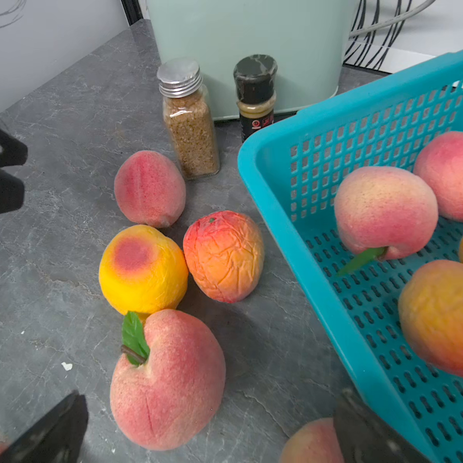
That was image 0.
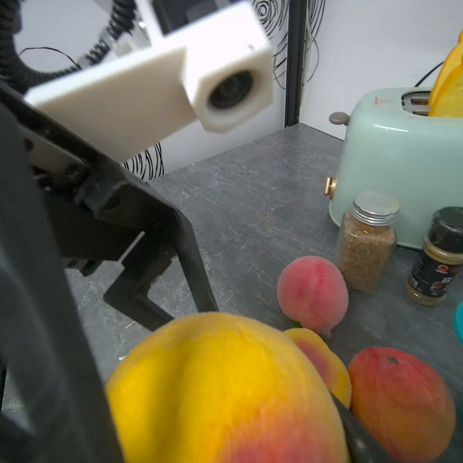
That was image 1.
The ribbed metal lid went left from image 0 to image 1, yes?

no

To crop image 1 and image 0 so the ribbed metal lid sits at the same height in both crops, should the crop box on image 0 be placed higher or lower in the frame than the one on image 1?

higher

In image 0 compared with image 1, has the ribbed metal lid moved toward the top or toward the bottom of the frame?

toward the top

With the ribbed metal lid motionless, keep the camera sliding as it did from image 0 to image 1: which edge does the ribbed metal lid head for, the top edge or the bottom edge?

the bottom edge

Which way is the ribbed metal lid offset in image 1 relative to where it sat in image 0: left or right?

right

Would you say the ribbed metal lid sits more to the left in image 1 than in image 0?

no

